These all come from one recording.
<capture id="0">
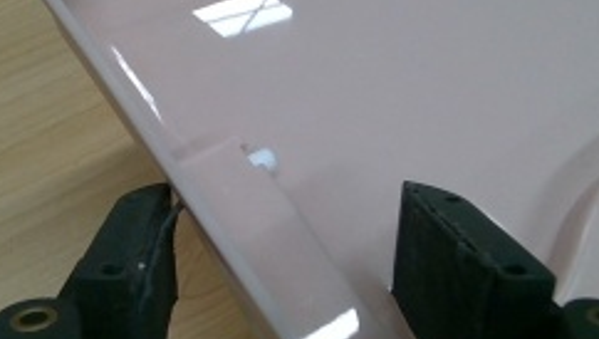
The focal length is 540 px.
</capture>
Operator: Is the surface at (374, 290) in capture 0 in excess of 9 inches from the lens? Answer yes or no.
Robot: no
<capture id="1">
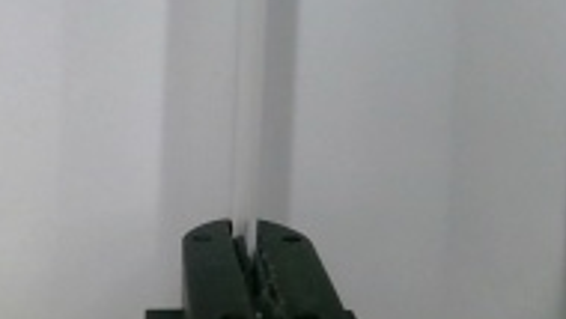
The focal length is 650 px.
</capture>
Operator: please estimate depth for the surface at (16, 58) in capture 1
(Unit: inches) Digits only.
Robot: 7.1
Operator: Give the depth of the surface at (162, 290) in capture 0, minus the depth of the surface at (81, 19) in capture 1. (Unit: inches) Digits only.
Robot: -4.0
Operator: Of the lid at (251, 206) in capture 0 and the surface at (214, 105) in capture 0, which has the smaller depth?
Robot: lid at (251, 206) in capture 0
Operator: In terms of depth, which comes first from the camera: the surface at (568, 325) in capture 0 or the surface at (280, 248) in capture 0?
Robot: surface at (568, 325) in capture 0
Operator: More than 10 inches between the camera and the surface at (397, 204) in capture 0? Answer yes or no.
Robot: no
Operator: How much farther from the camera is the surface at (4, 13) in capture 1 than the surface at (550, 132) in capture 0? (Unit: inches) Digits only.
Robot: 1.0
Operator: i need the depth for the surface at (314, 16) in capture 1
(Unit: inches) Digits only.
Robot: 7.5
